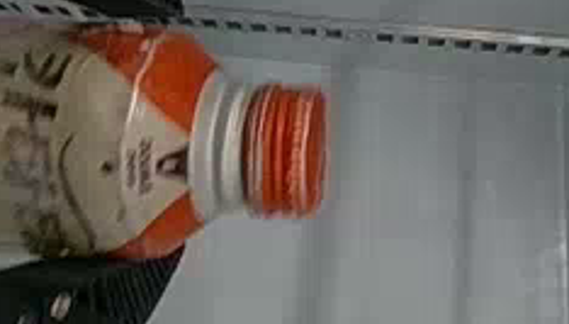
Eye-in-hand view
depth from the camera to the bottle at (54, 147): 14.2 centimetres.
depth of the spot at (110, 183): 13.8 centimetres.
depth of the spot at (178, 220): 15.2 centimetres.
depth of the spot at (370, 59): 31.1 centimetres.
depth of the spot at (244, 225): 30.5 centimetres.
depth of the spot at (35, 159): 14.4 centimetres.
